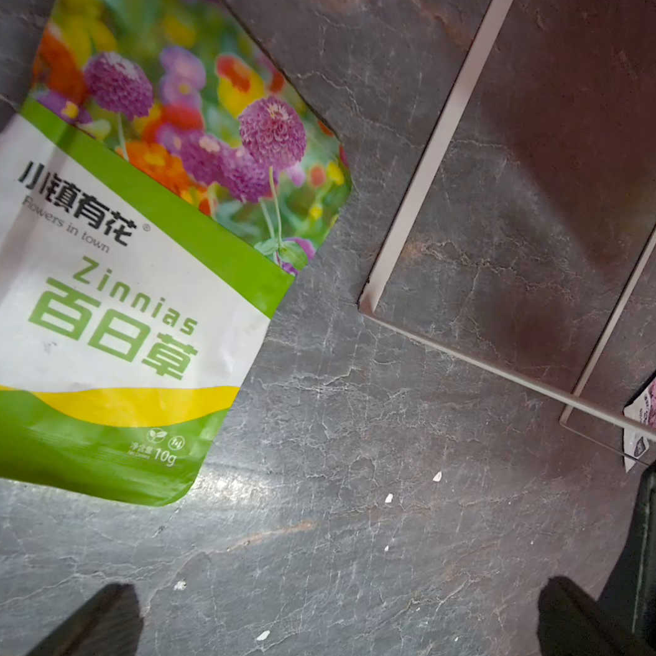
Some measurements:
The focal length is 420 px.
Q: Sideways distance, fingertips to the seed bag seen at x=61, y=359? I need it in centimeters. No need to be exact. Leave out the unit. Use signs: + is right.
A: -10
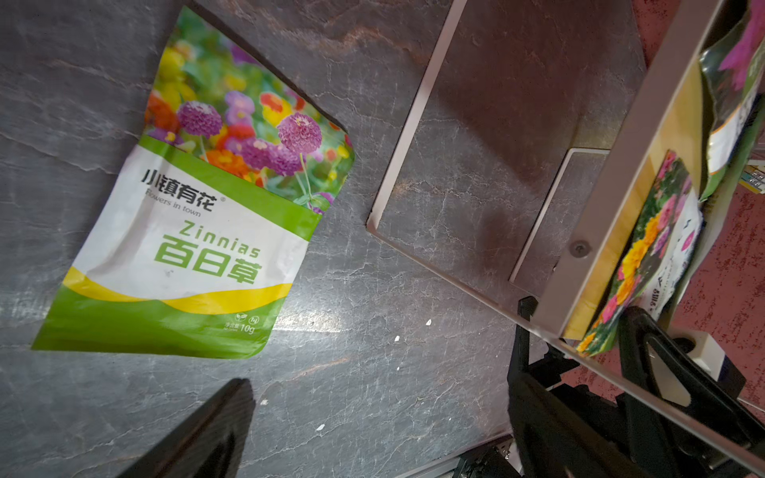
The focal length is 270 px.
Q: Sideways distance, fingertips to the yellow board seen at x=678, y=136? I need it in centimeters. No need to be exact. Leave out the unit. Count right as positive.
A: 13
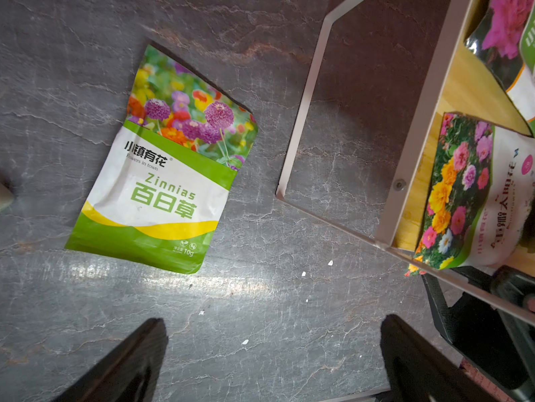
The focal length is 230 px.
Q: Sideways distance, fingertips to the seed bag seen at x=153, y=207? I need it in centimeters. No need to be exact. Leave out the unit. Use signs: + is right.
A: -11
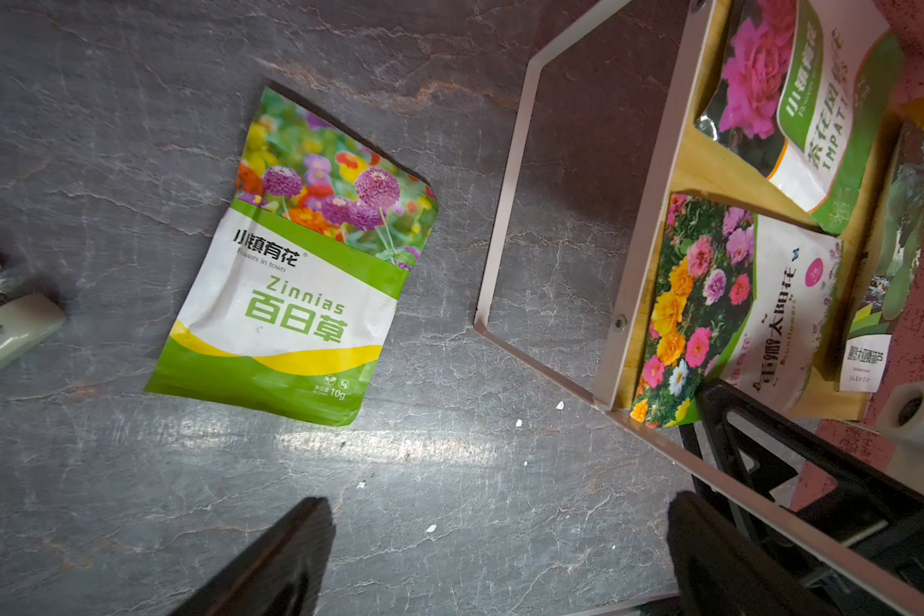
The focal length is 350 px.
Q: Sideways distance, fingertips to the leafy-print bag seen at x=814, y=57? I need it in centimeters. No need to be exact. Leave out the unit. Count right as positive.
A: 15
